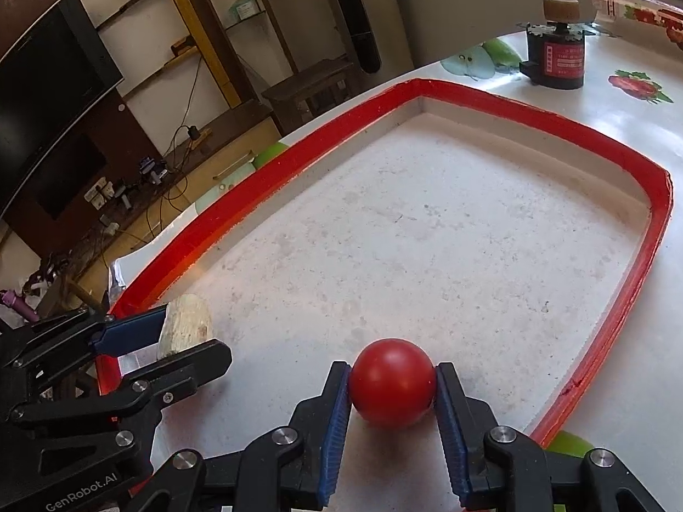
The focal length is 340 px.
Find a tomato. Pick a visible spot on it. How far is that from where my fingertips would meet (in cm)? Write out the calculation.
Where the fingertips would meet: at (392, 378), depth ≈ 12.9 cm
Tomato: at (391, 386), depth ≈ 10.2 cm
Ahead = object depth − fingertip depth = 10.2 − 12.9 = -2.7 cm
Right of the fingertips ≈ -0.1 cm
Down from the fingertips ≈ -0.5 cm
Straight-line distance = √(ahead² + right² + down²) = √((-2.7)² + (-0.1)² + (-0.5)²) = 2.7 cm
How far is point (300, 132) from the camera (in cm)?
24.7
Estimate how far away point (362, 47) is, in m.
1.504
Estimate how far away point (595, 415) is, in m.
0.111
